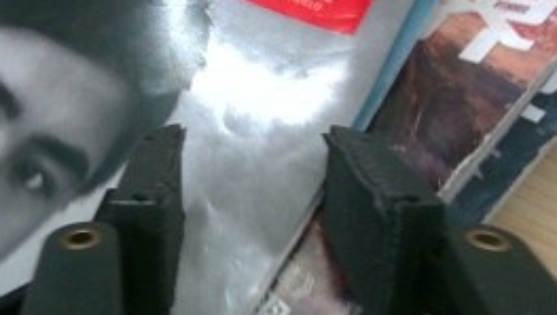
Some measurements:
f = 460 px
<question>how far away is the spot at pixel x=202, y=301 from the spot at pixel x=162, y=15
Give it in metres. Reply in plain English.</question>
<answer>It comes to 0.077m.</answer>
<question>In the actual world, the spot at pixel x=339, y=273 is how far from the spot at pixel x=246, y=290 in metres? Reply in plain English.</question>
<answer>~0.024m</answer>
<question>Find the distance between the spot at pixel x=231, y=163 and the camera. Give it in metres. Reply in plain English.</question>
<answer>About 0.098m from the camera.</answer>
<question>Of the spot at pixel x=278, y=41 and the spot at pixel x=246, y=290, which lies nearer to the camera? Reply in plain English.</question>
<answer>I'd say the spot at pixel x=246, y=290.</answer>
